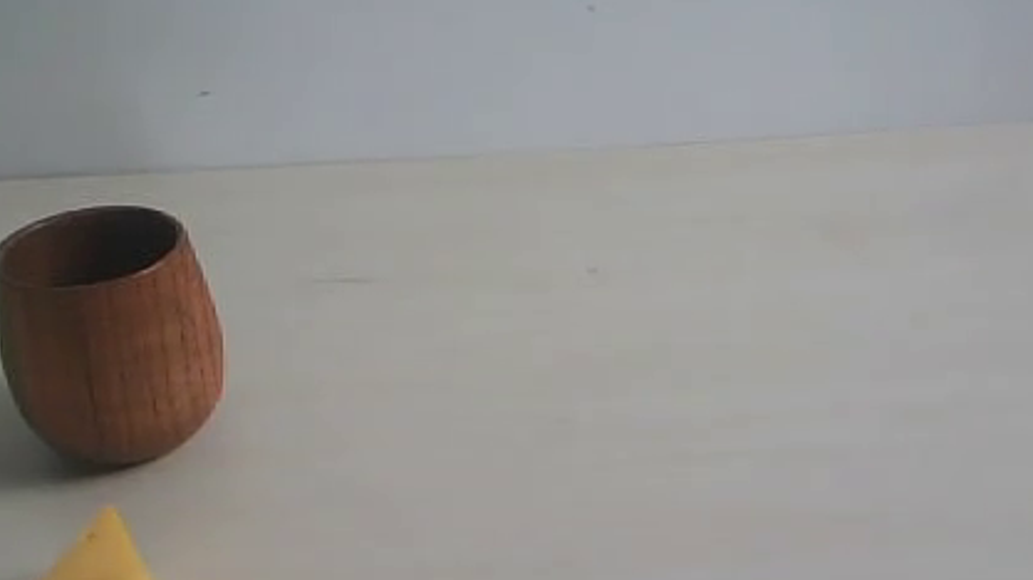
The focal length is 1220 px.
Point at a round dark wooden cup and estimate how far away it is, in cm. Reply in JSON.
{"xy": [110, 333], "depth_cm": 39.2}
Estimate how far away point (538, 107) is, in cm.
64.8
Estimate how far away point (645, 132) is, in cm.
66.1
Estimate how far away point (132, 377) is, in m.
0.400
